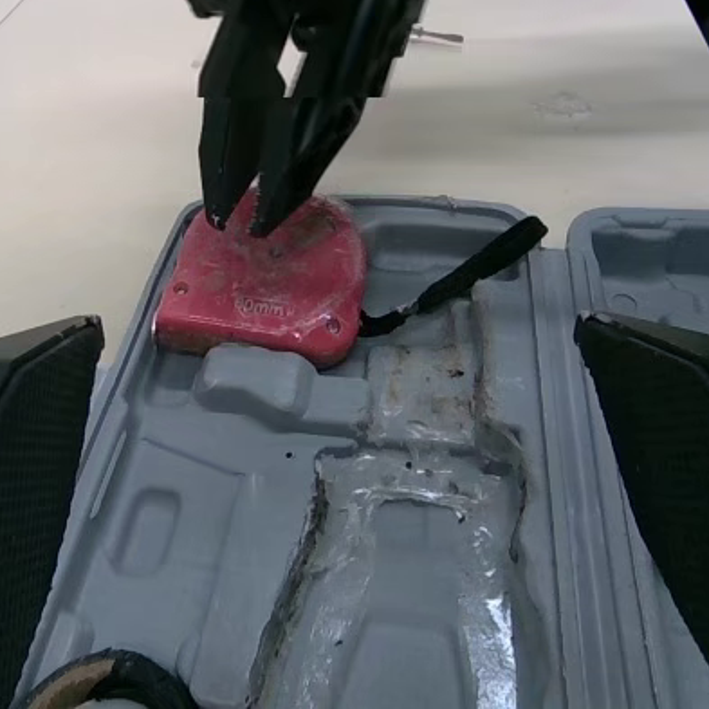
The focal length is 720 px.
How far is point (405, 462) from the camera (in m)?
0.19
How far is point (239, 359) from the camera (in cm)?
20.8
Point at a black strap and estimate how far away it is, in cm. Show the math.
Pixel: (515, 244)
Endpoints: (359, 333), (545, 227)
Size in pixels = √((545 - 359)² + (333 - 227)²) = 214 px
Physical size ≈ 6.6 cm
Depth = focal length · physical size / size in pixels = 720 · 6.6 / 214 = 22.2 cm
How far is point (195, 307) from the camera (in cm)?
21.8
